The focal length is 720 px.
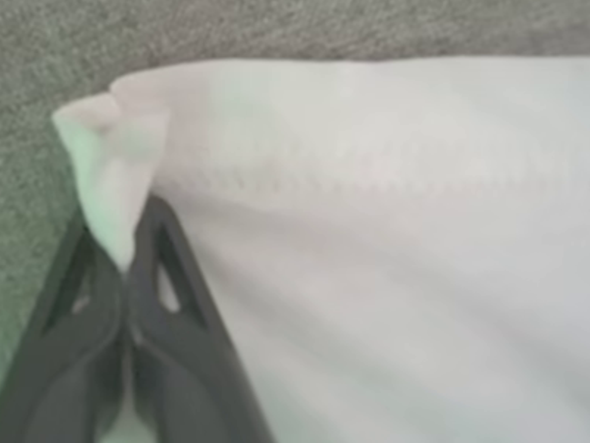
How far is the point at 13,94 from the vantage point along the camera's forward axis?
0.324ft

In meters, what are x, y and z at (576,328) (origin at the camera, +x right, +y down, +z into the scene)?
(0.036, 0.014, 0.109)

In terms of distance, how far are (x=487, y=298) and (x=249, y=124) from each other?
3.9 cm

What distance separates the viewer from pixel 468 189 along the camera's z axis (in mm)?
105

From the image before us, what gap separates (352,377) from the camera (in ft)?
0.337

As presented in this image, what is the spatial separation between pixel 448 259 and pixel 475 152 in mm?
15

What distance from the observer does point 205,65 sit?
0.095m

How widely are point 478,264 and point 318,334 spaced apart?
2.4cm

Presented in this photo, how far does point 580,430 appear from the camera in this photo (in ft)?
0.363

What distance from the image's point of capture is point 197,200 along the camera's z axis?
3.84 inches

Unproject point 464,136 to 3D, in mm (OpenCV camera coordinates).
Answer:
(22, -12, 102)

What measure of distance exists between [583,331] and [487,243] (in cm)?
1.7

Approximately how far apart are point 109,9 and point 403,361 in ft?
0.208

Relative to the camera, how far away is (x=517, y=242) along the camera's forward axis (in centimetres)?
10.7

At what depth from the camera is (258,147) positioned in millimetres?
98

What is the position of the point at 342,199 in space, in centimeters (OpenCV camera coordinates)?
(0.6, -0.3, 10.2)

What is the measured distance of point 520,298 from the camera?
107mm
